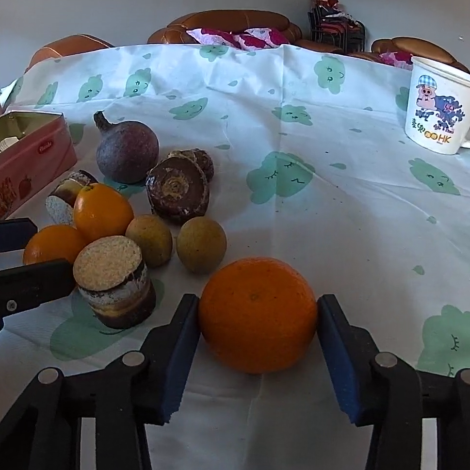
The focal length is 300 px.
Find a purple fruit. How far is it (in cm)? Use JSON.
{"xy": [127, 152], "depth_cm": 18.6}
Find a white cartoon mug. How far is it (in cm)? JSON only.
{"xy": [445, 97], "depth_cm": 24.6}
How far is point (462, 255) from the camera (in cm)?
16.7
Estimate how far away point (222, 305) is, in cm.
10.4
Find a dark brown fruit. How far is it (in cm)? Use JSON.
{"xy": [176, 185], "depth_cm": 17.1}
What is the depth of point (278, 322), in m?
0.098
